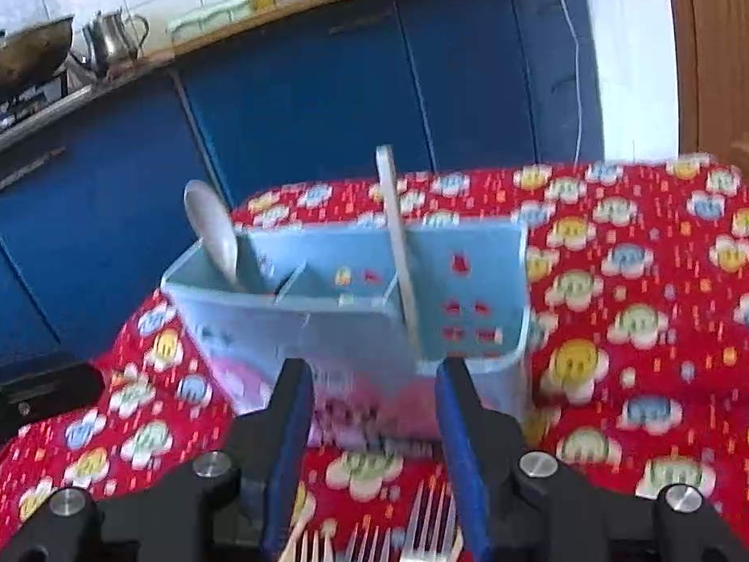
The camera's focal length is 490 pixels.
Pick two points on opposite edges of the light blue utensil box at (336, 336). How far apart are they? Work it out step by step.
Physical size ≈ 18.6 cm
Opposite edges: (195, 342), (529, 329)
Apparent size = √((529 − 195)² + (342 − 329)²) = 334 px
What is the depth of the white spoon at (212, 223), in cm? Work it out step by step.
Physical size ≈ 5.8 cm
Opposite edges: (189, 182), (237, 266)
Apparent size = √((237 − 189)² + (266 − 182)²) = 97 px
Distance = focal length × physical size ÷ apparent size = 490 × 5.8 ÷ 97 = 29.3 cm
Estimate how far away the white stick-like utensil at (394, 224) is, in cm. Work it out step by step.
Physical size ≈ 10.3 cm
Opposite edges: (382, 145), (416, 359)
Apparent size = √((416 − 382)² + (359 − 145)²) = 217 px
Distance = focal length × physical size ÷ apparent size = 490 × 10.3 ÷ 217 = 23.3 cm
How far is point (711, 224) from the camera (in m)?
0.337
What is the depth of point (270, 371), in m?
0.250
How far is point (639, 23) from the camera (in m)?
1.216
